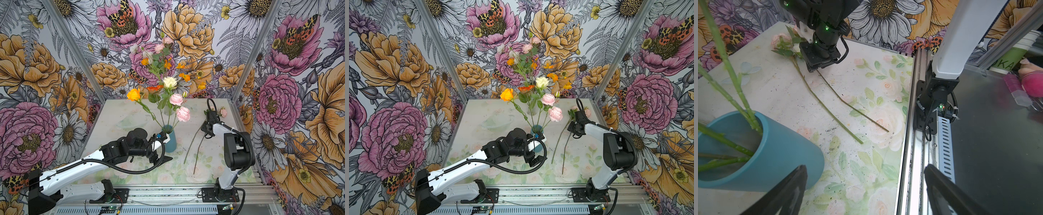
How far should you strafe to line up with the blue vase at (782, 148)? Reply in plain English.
Maybe 102 millimetres left.
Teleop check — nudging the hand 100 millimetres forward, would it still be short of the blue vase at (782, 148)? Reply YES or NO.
NO
